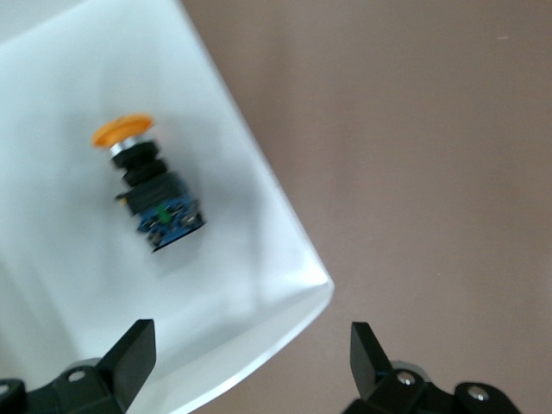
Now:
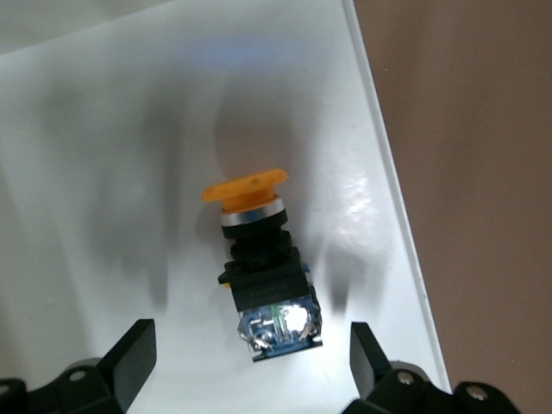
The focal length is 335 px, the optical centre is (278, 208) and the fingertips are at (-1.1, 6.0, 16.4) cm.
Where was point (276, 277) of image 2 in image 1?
[155, 183]
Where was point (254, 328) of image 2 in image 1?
[149, 225]
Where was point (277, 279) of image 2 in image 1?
[156, 184]
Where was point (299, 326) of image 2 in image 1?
[181, 217]
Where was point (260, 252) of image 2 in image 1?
[140, 169]
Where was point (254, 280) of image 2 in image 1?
[139, 190]
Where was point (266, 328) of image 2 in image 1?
[158, 225]
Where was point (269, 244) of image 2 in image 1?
[146, 163]
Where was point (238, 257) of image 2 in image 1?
[125, 176]
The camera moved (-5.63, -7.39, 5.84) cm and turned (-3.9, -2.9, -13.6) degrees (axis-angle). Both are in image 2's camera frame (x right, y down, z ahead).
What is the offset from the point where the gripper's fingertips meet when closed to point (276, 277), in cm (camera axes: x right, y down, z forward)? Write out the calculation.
In image 1: (155, 183)
Lens distortion: small
Without the rotation = (155, 183) rotated by (3.9, 2.9, 13.6) degrees = (184, 135)
Shift in y = 135 - 277 = -142 px
Pixels from centre = 135 - 208 = -73 px
Depth = (focal length · move down - pixels from centre · move ahead) / shift = (335 · (-7.39) - (-73) · 5.84) / (-142) = (-2475.65 - (-426.32)) / (-142) = -2049.33 / (-142) = 14.4 cm
Right of the camera = (x - centre x) · depth / focal length = (276 - 278) · 14.4 / 335 = -0.1 cm
Down from the camera = (y - centre y) · depth / focal length = (277 - 208) · 14.4 / 335 = 3.0 cm
From the fingertips = (right, down, depth) - fingertips = (-0.1, 3.0, 14.4) - (-1.1, 6.0, 16.4) = (1.0, -3.0, -2.0) cm
Would closing now pinch that exact spot? no
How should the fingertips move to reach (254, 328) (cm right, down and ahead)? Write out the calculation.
In image 1: (149, 225)
Lens distortion: small
Without the rotation = (149, 225) rotated by (3.9, 2.9, 13.6) degrees = (170, 174)
Shift in y = 174 - 328 = -154 px
Pixels from centre = 174 - 208 = -34 px
Depth = (focal length · move down - pixels from centre · move ahead) / shift = (335 · (-7.39) - (-34) · 5.84) / (-154) = (-2475.65 - (-198.56)) / (-154) = -2277.09 / (-154) = 14.8 cm
Right of the camera = (x - centre x) · depth / focal length = (254 - 278) · 14.8 / 335 = -1.1 cm
Down from the camera = (y - centre y) · depth / focal length = (328 - 208) · 14.8 / 335 = 5.3 cm
From the fingertips = (right, down, depth) - fingertips = (-1.1, 5.3, 14.8) - (-1.1, 6.0, 16.4) = (0.0, -0.7, -1.6) cm
Would closing now pinch that exact spot? yes
